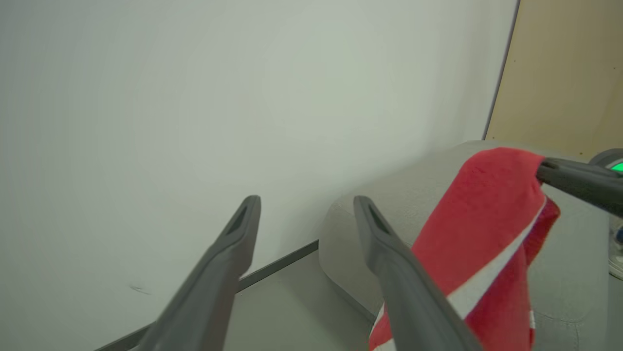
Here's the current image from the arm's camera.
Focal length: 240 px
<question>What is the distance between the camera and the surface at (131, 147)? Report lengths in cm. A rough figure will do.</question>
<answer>49</answer>
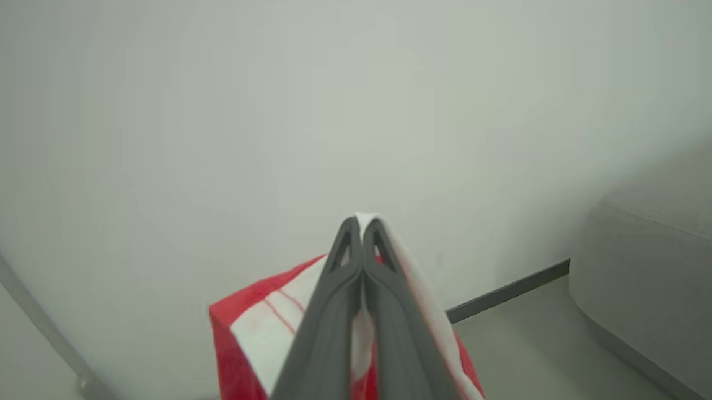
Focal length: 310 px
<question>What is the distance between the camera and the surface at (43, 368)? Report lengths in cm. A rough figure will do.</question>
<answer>49</answer>
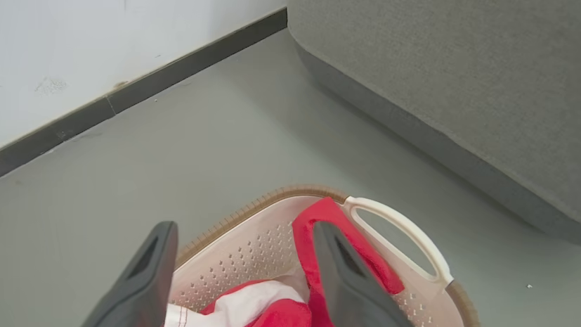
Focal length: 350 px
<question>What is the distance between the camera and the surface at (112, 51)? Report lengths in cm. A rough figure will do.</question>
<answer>59</answer>
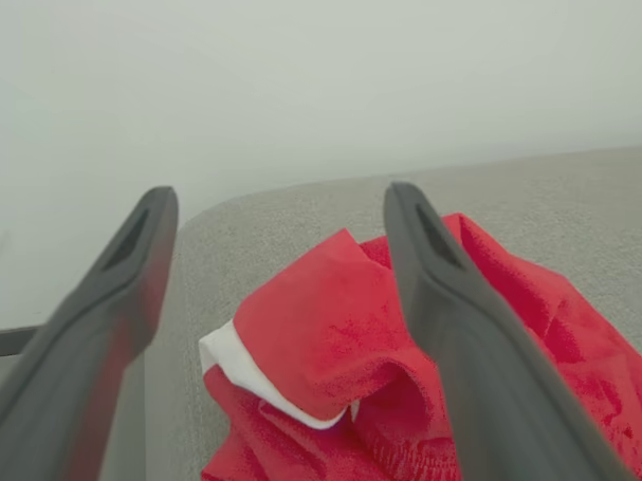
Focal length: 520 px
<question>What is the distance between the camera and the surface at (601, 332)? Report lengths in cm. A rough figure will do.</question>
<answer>26</answer>
